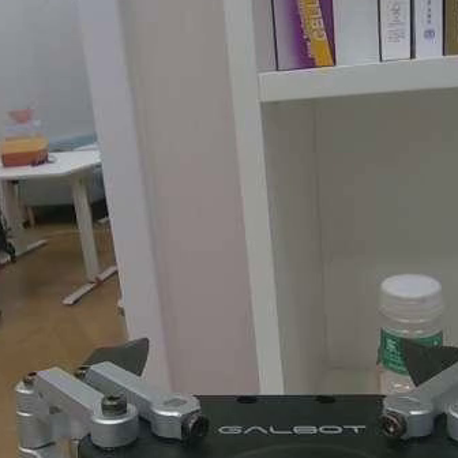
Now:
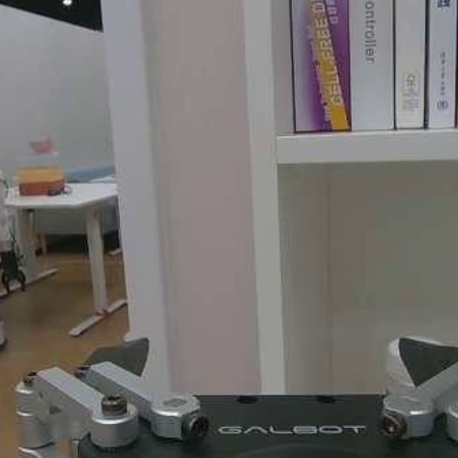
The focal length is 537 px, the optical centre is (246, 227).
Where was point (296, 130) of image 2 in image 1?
[279, 67]
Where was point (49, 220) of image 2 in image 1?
[35, 190]
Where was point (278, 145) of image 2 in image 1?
[261, 82]
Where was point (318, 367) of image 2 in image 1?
[311, 314]
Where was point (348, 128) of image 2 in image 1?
[332, 63]
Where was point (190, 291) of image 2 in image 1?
[179, 246]
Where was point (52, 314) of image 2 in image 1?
[44, 284]
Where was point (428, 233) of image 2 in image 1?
[418, 175]
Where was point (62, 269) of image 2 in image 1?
[51, 239]
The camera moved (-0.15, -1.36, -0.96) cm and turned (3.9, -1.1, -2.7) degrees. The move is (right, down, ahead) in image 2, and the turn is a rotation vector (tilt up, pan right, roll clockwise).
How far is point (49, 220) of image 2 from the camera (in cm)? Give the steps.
Match in image 1: (35, 190)
Lens distortion: small
Corrected for the turn = (35, 190) rotated by (-3.9, 1.1, 2.7) degrees = (49, 217)
Disparity in y = 217 - 220 = -3 px, too small to triangulate
Depth by eye ~ 453.0 cm
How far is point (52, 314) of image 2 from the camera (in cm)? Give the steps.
Match in image 1: (44, 284)
Lens distortion: small
Corrected for the turn = (44, 284) rotated by (-3.9, 1.1, 2.7) degrees = (51, 311)
Disparity in y = 311 - 314 = -3 px, too small to triangulate
Depth by eye ~ 316.6 cm
